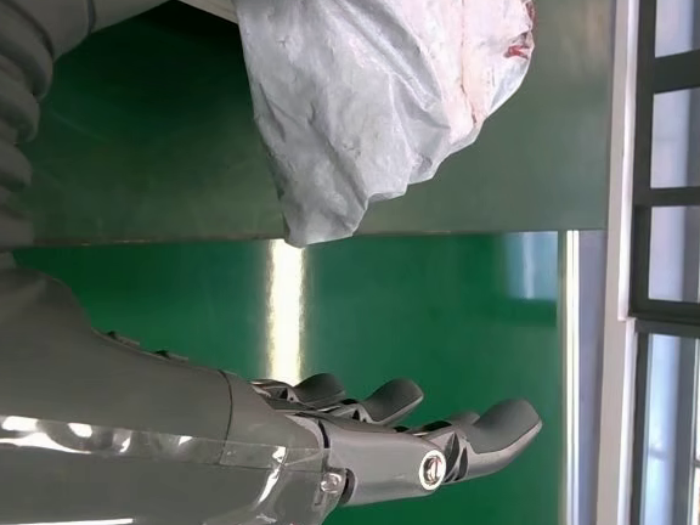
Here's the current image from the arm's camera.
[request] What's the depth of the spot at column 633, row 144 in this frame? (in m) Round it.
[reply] 2.72
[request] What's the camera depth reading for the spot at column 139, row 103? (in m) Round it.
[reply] 0.27
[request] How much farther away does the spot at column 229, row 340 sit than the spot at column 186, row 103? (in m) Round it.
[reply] 0.07
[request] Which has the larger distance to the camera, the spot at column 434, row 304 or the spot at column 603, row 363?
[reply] spot at column 603, row 363
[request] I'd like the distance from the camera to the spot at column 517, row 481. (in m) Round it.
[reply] 0.62
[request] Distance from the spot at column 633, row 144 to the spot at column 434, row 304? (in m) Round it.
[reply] 2.74
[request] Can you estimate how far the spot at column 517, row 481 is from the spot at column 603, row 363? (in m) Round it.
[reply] 2.38
